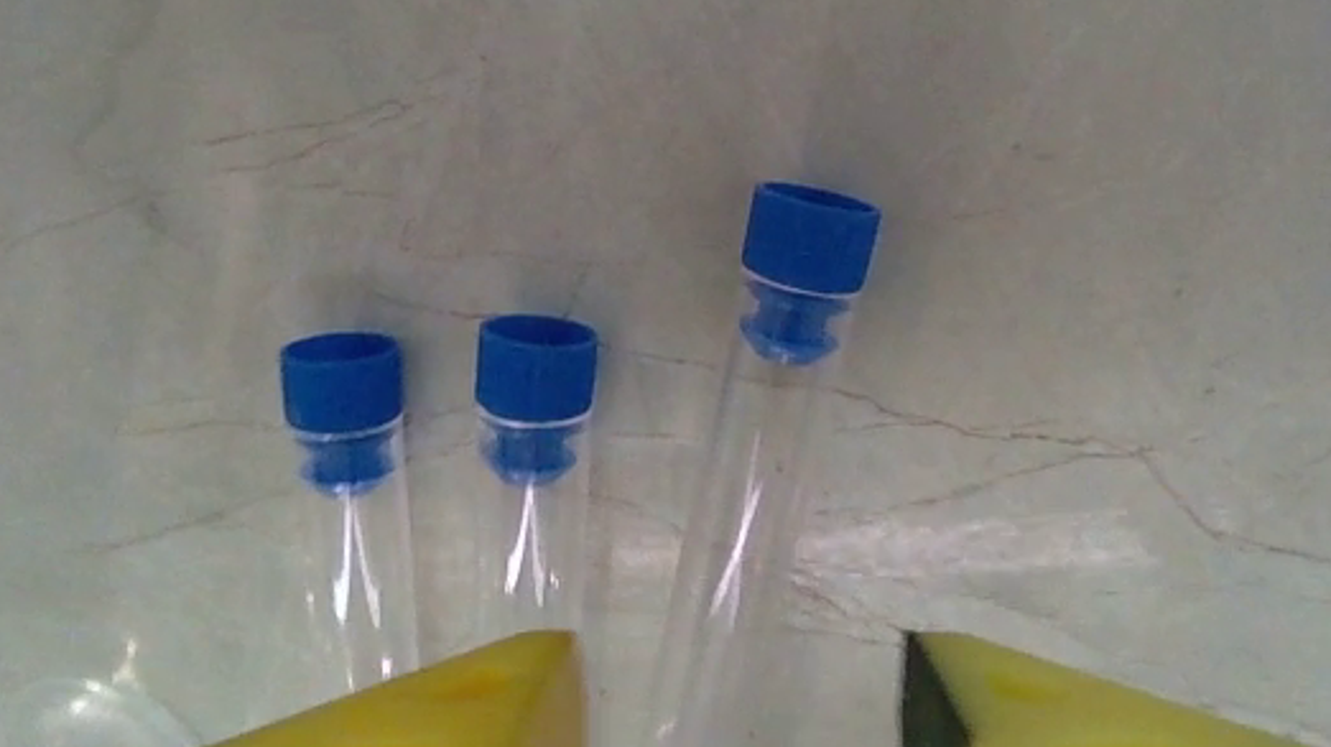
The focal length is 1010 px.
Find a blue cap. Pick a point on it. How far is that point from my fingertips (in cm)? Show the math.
Where the fingertips would meet: pixel (743, 682), depth: about 9.3 cm
Blue cap: pixel (340, 376), depth: about 13.0 cm
Ahead = object depth - fingertip depth = 13.0 - 9.3 = 3.7 cm
Right of the fingertips: about -5.2 cm
Down from the fingertips: about -2.6 cm
Total distance = sqrt(ahead^2 + right^2 + down^2) = sqrt(3.7^2 + (-5.2)^2 + (-2.6)^2) = 6.9 cm
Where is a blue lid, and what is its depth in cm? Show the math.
Location: (809, 238)
Edges: (749, 226), (871, 252)
Size in pixels = sqrt((871 - 749)^2 + (252 - 226)^2) = 125 px
True size: about 1.5 cm
Depth = focal length * true size / size in pixels = 1010 * 1.5 / 125 = 12.1 cm
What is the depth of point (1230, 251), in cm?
12.1
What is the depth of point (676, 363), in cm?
13.5
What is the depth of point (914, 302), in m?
0.129
